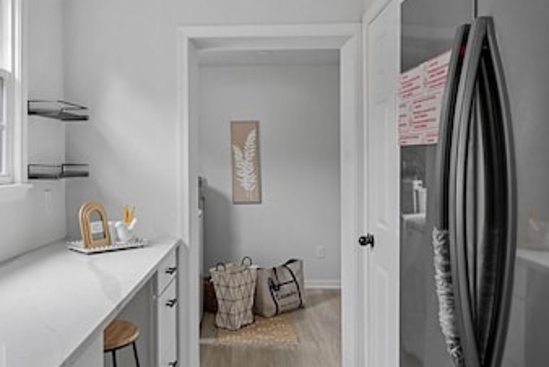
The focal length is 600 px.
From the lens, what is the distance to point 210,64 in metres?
5.35

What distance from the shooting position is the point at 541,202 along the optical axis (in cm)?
85

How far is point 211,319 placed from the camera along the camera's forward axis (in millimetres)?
4655

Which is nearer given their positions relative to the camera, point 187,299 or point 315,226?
point 187,299

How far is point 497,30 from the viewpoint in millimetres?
952

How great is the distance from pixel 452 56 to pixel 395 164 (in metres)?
1.53

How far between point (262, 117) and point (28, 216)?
3.06 m

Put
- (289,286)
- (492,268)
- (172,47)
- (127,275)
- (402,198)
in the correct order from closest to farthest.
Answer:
(492,268) < (402,198) < (127,275) < (172,47) < (289,286)

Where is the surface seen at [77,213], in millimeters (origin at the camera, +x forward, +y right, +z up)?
(3263, -1095, -165)

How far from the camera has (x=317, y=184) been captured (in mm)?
5598

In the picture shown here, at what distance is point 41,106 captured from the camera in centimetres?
284

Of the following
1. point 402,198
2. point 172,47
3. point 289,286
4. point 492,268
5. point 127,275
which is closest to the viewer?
point 492,268

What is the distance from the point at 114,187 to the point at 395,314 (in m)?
1.62

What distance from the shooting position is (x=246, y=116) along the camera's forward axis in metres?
5.52

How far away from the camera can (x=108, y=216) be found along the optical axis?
329cm

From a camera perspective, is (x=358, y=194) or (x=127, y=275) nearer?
(x=127, y=275)

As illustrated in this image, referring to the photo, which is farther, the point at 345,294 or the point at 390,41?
the point at 345,294

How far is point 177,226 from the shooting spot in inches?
128

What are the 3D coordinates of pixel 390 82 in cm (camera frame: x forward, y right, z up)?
(263, 50, 45)

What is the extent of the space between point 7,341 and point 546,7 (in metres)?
1.40

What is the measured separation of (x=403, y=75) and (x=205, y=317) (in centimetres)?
353

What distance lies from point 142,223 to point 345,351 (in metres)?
1.34

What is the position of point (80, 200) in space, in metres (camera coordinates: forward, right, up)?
(3.27, -1.08, -0.09)
